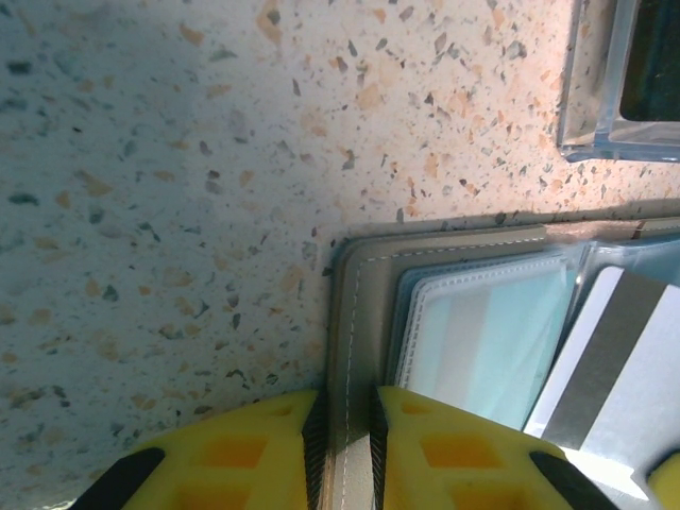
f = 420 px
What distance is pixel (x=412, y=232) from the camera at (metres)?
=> 0.088 metres.
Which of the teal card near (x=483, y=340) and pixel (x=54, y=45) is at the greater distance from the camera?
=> The teal card near (x=483, y=340).
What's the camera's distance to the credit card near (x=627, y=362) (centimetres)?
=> 11.9 centimetres.
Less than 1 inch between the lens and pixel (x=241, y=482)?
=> No.
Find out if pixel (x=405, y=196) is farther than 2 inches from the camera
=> Yes.
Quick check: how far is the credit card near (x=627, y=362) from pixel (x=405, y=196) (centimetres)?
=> 9.0 centimetres.
